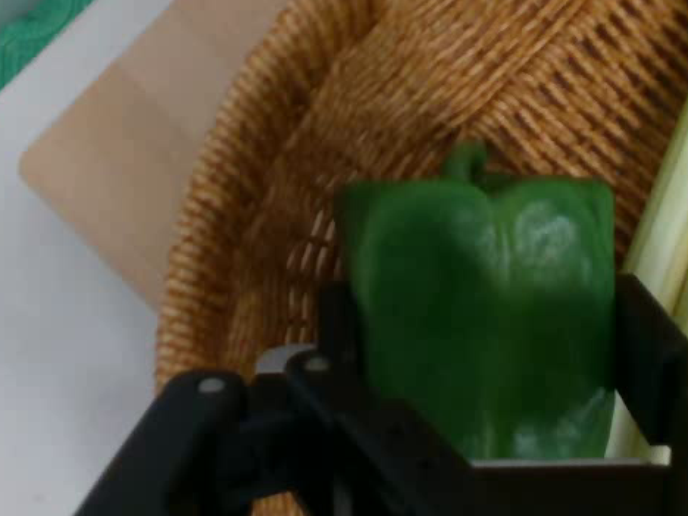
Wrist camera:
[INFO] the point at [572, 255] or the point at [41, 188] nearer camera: point at [572, 255]
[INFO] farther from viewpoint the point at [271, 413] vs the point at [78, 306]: point at [78, 306]
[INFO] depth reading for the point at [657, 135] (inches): 9.9
